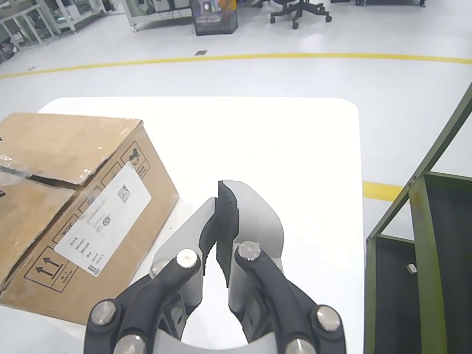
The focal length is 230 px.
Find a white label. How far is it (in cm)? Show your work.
Pixel: (90, 243)
Edge pixels: (74, 263), (141, 180)
Apparent span = sqrt((141 - 74)**2 + (263 - 180)**2) = 107 px
Physical span ~ 12.9 cm
Depth = focal length * physical span / apparent span = 230 * 12.9 / 107 = 27.7 cm
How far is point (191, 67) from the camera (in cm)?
209.8
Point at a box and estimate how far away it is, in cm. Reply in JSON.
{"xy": [88, 199], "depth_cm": 25.1}
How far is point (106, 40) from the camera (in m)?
3.076
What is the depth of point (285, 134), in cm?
45.9
